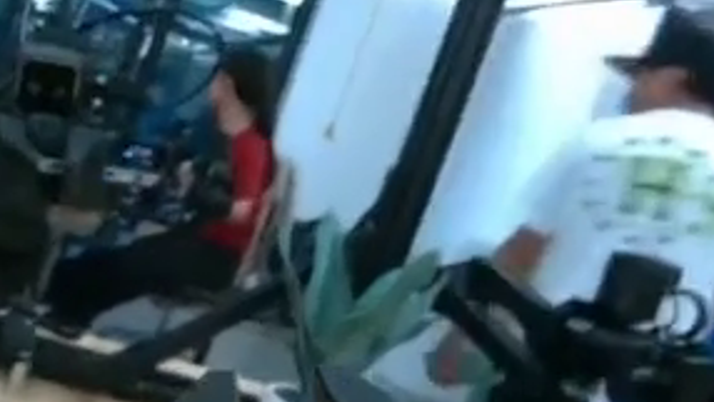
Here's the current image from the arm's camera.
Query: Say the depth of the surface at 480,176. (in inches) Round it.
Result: 185 inches
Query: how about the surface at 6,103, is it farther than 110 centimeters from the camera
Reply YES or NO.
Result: NO
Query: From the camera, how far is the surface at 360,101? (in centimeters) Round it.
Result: 456 centimeters
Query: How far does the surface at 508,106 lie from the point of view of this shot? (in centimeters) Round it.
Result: 471 centimeters
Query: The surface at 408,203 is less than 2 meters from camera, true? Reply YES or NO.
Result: YES
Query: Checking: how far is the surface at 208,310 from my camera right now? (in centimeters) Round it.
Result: 81 centimeters
